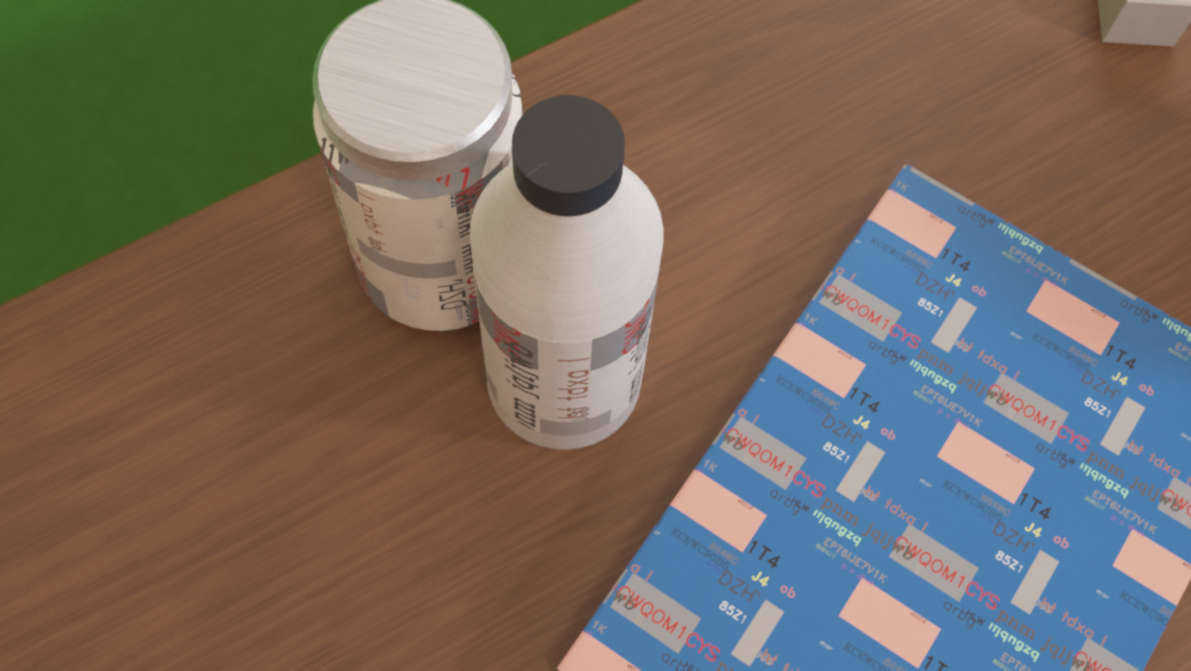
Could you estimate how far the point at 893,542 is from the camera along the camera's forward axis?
47.1 cm

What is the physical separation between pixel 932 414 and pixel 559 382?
0.454 ft

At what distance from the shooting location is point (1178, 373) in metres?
0.50

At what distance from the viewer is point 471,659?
0.47 meters

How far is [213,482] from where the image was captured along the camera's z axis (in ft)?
1.63

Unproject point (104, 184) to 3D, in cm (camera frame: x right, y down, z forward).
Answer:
(-36.5, -11.2, 103.4)

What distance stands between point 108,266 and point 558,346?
20.9 cm

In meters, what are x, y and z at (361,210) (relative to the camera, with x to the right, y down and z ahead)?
(-0.075, -0.040, 0.444)

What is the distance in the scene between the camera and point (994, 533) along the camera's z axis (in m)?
0.47

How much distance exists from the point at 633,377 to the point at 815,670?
0.11m

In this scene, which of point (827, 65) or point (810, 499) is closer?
point (810, 499)

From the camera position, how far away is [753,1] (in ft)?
1.93

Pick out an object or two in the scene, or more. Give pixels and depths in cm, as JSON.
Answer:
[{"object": "bottle", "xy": [566, 276], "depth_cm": 39.1}]

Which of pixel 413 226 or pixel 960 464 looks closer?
pixel 413 226

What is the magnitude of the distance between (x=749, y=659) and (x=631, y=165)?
204mm

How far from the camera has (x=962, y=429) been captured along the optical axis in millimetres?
488

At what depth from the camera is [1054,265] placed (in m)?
0.52
